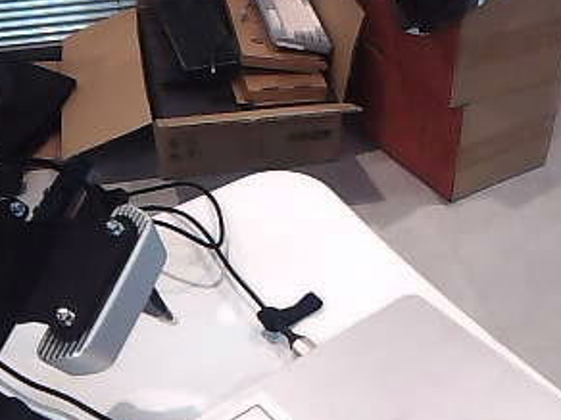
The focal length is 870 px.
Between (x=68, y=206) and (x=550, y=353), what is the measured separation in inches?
48.12

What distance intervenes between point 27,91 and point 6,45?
45.7 cm

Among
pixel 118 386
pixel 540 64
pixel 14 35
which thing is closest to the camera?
pixel 118 386

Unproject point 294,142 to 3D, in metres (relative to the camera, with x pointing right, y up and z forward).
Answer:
(0.032, 0.146, 1.920)

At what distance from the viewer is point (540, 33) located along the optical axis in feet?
5.64

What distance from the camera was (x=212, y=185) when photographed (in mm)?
1902

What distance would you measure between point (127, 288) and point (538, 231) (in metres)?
1.53

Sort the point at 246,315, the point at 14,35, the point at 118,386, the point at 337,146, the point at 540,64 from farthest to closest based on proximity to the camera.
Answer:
1. the point at 14,35
2. the point at 337,146
3. the point at 540,64
4. the point at 246,315
5. the point at 118,386

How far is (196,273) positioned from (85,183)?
0.18 metres

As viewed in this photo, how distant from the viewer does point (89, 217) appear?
1.442 feet

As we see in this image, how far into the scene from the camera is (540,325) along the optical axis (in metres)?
1.56

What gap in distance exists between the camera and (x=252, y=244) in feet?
2.14

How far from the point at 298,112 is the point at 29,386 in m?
1.35

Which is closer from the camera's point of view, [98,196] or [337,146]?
[98,196]

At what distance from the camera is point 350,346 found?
1.768 feet

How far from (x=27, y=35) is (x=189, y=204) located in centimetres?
176.6

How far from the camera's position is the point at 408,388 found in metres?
0.51

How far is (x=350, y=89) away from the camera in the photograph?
208.3cm

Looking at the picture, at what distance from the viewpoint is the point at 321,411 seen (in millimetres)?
498

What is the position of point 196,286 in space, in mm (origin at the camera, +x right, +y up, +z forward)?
(-59, -54, 616)

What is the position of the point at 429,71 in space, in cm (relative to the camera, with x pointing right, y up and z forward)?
(29.9, 27.7, 176.3)

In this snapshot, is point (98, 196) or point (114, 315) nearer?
point (114, 315)
